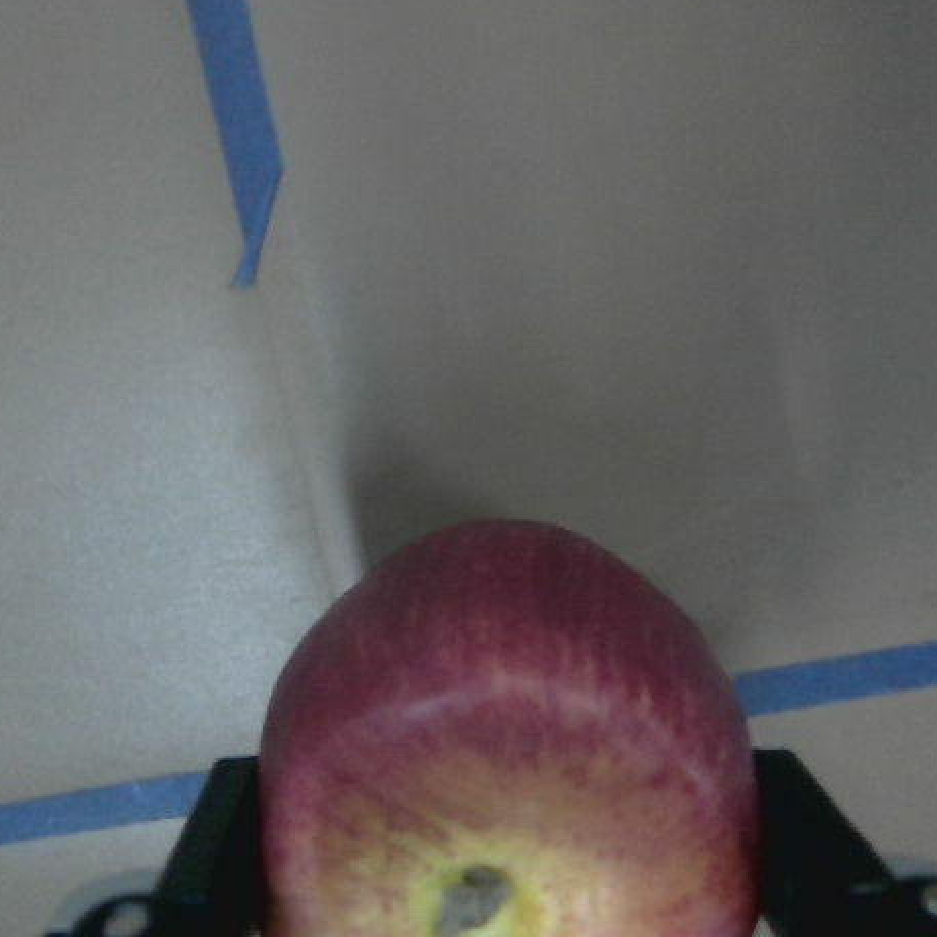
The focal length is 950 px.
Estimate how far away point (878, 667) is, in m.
0.18
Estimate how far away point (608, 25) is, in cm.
15.9
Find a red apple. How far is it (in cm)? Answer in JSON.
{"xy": [504, 752], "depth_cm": 11.9}
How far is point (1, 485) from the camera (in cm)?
18.5
